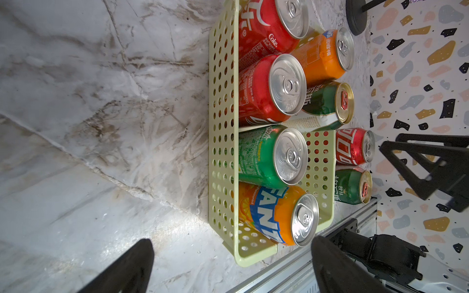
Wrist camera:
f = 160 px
Query: State the distance between the gripper fingertips and the loose red can at 354,146. In millimeters, please. Roughly is fine.
Result: 289 mm.
